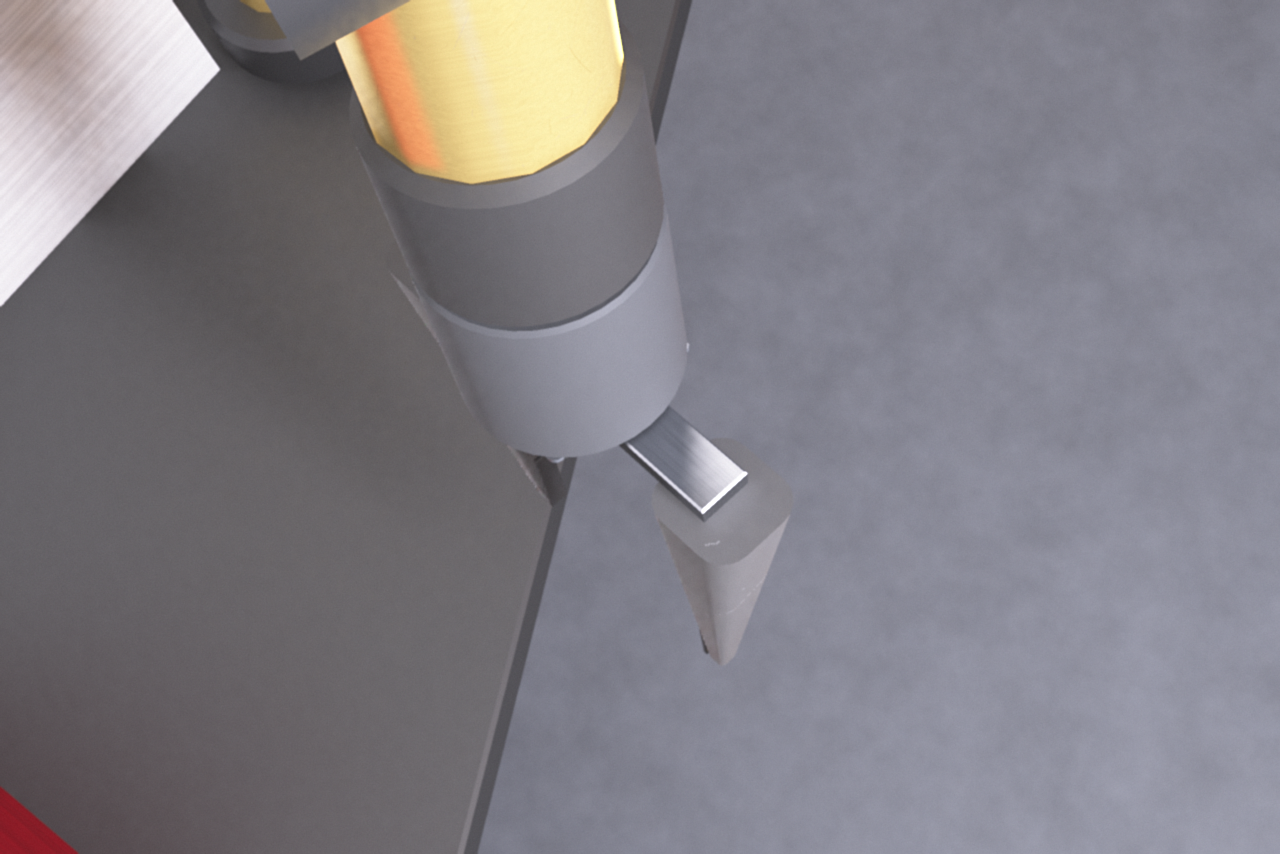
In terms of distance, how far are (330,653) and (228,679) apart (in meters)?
0.044

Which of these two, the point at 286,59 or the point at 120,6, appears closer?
the point at 120,6

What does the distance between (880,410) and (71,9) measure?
826 millimetres

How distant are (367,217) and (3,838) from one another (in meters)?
0.300

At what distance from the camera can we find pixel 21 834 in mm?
558

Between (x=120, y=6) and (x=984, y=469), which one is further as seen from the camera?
(x=984, y=469)

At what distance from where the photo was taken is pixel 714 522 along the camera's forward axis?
33.9 cm

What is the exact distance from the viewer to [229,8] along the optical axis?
2.165ft

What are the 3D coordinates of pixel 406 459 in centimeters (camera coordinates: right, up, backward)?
(-10.1, -1.4, -62.2)

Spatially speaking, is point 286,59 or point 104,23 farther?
point 286,59

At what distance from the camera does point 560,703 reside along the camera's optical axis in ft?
4.006

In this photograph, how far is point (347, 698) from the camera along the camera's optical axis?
593 mm

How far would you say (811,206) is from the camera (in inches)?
52.65

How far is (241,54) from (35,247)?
129 millimetres

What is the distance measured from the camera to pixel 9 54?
58.1 cm

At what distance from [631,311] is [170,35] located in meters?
0.432

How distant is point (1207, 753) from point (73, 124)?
3.160 ft

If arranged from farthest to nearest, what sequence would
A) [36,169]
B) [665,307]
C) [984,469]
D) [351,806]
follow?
[984,469] → [36,169] → [351,806] → [665,307]

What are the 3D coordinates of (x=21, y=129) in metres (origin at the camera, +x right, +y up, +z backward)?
(-0.262, 0.126, -0.611)

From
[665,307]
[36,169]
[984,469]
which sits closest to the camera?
[665,307]

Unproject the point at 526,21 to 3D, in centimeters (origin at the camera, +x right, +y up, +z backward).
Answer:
(-1.8, 6.6, -23.3)

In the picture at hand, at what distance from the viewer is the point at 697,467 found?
13.38 inches

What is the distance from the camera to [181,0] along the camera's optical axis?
27.80 inches
